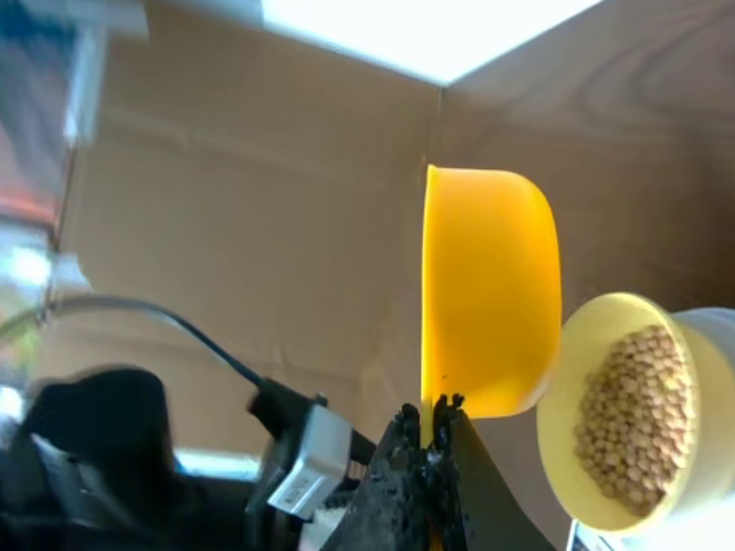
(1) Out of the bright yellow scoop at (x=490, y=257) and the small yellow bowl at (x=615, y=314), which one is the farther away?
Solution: the small yellow bowl
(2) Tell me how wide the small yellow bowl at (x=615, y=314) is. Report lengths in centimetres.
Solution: 11.1 centimetres
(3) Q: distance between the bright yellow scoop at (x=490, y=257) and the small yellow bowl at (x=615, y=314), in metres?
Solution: 0.205 metres
